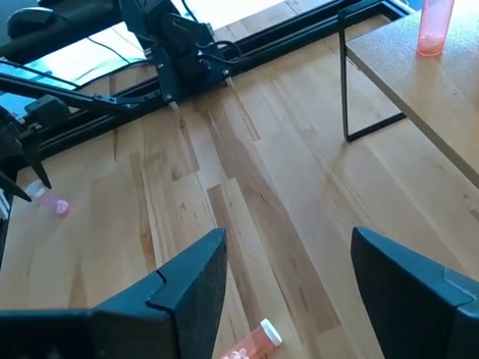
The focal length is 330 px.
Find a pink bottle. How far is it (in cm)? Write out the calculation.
Location: (434, 21)
Edge pixels: (420, 25), (447, 29)
Apparent size = sqrt((447 - 420)^2 + (29 - 25)^2) = 27 px
Actual size: about 2.3 cm
Distance = focal length * actual size / apparent size = 330 * 2.3 / 27 = 28.1 cm
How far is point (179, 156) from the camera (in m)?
0.507
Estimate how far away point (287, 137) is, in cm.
47.9
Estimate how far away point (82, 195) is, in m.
0.506
